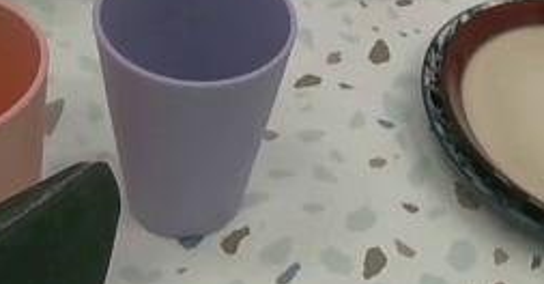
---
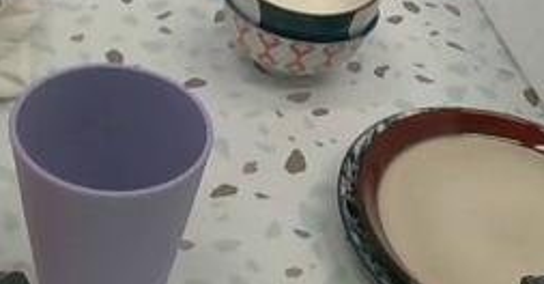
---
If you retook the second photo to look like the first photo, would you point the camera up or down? down
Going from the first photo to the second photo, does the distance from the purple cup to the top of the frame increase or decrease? increase
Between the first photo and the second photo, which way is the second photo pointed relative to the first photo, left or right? right
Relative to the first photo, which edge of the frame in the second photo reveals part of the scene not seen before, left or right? right
